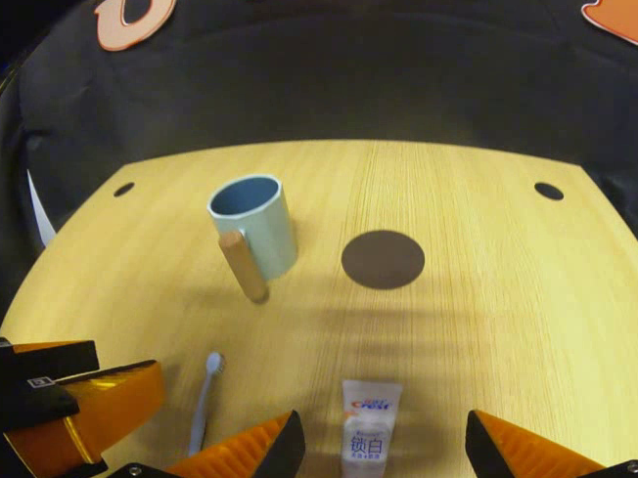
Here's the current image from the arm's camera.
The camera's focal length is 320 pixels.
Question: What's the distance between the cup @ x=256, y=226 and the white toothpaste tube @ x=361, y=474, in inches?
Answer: Around 9.8 inches

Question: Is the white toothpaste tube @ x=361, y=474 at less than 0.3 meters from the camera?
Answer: Yep

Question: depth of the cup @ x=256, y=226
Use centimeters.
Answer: Around 28.8 centimeters

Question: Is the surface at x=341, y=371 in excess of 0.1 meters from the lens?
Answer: Yep

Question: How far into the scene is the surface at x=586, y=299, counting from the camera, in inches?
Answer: Around 9.4 inches

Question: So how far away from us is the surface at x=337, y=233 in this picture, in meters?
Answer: Around 0.391 meters

